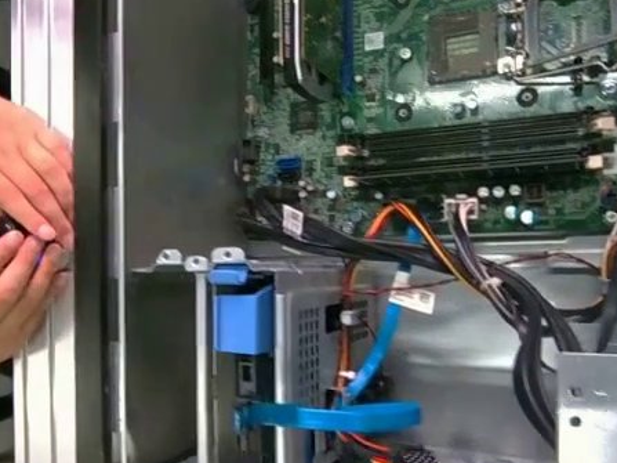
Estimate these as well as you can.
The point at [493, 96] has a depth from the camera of 34 cm.
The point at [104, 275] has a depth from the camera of 26 cm.
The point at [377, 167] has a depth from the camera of 36 cm.
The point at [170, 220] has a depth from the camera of 31 cm.
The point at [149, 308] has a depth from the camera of 29 cm.
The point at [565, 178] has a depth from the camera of 32 cm.
